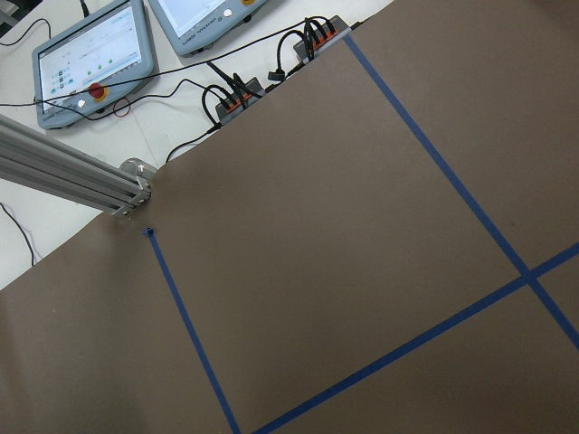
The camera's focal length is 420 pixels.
> What depth would a depth sensor at the camera report for the spot at (553, 376)? [mm]
Roughly 433mm
> camera to the spot at (304, 156) distance pls
[mm]
Roughly 582mm
> How far is the spot at (203, 337) from me, looking through this camera? [mm]
Roughly 573mm
> The spot at (297, 279) is how far from the camera? [mm]
Roughly 547mm
> From the camera's viewpoint, is the spot at (534, 27) closer in than the spot at (257, 48)? Yes or no?
Yes
> What is the depth value of the spot at (156, 255)? [mm]
Roughly 627mm
> What's the spatial distance between the spot at (553, 376) and the spot at (257, 48)? [mm]
Roughly 673mm
